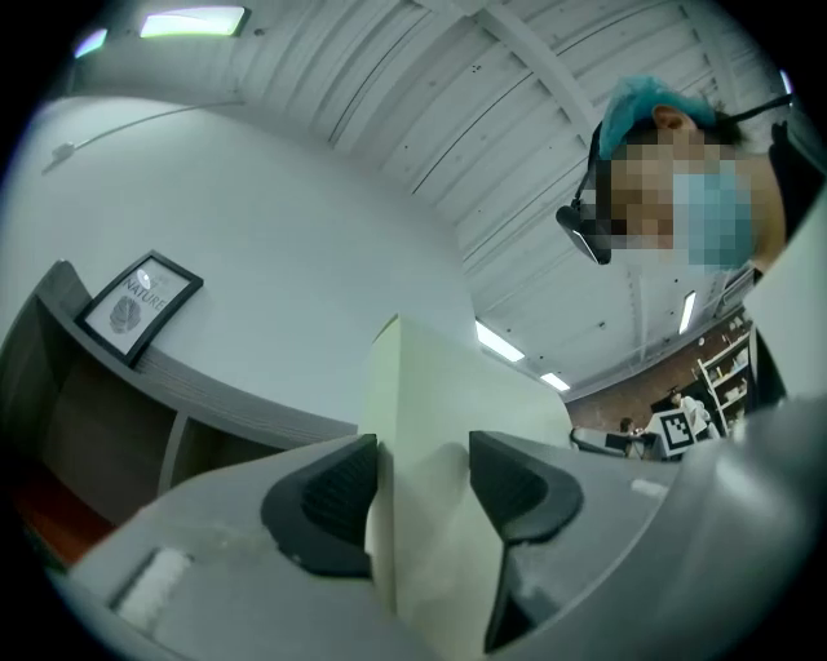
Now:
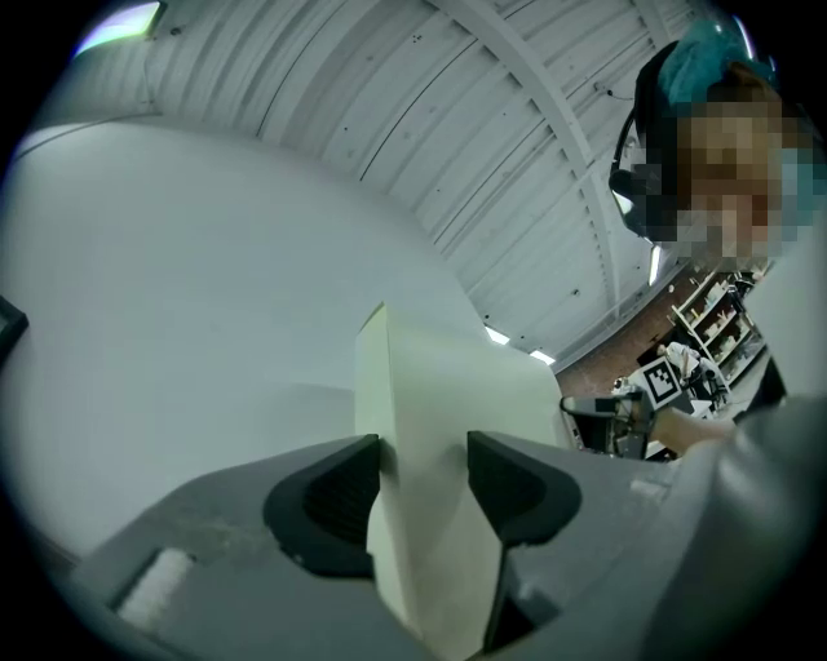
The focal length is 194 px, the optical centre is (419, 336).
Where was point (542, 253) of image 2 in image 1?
[571, 281]
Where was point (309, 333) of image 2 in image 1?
[361, 319]
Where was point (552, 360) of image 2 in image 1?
[566, 387]
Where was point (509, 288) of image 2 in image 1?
[534, 308]
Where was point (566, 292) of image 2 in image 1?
[592, 323]
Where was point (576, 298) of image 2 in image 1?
[602, 331]
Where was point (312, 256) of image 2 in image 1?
[367, 273]
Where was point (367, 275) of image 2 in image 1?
[398, 289]
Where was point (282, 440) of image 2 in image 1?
[343, 359]
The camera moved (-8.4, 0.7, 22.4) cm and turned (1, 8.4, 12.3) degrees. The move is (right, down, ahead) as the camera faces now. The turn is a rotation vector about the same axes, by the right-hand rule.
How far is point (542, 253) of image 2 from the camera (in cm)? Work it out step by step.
Same point in image 1: (571, 281)
Lens distortion: too large to triangulate
Estimated depth ≈ 181.3 cm
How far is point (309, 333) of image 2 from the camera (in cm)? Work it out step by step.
Same point in image 1: (361, 319)
Lens distortion: too large to triangulate
Estimated depth ≈ 20.5 cm
